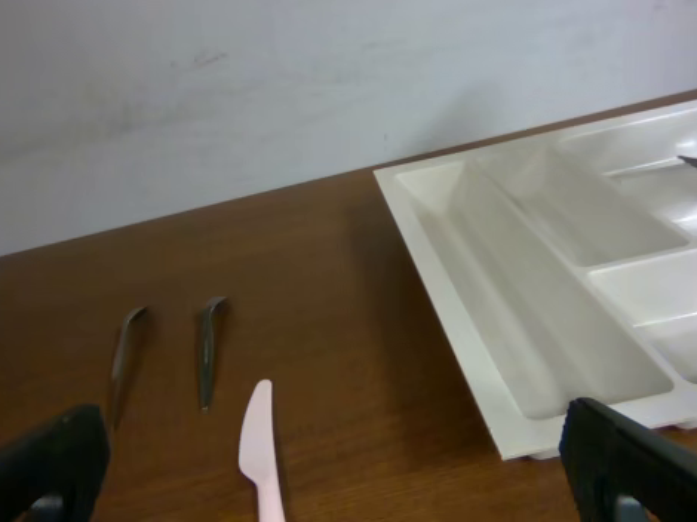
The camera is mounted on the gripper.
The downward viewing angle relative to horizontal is 34 degrees.
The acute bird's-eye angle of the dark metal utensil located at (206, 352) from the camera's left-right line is 83 degrees.
